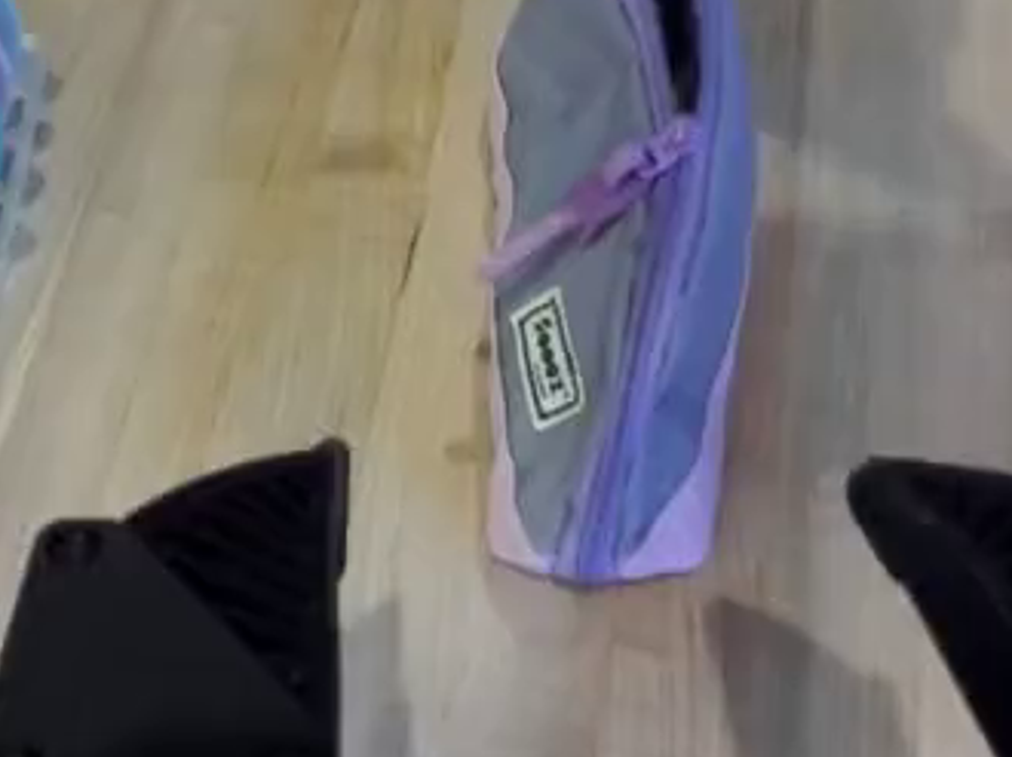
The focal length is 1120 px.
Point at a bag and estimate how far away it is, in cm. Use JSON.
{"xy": [621, 117], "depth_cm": 33.4}
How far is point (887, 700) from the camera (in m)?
0.34
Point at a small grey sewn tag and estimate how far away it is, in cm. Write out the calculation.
Location: (538, 323)
Endpoints: (535, 298), (561, 421)
Size in the image = √((561 - 535)² + (421 - 298)²) = 126 px
Real size ≈ 4.0 cm
Depth = focal length · real size / size in the image = 1120 · 4.0 / 126 = 35.6 cm
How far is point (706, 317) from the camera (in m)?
0.32
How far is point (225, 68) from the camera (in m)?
0.47
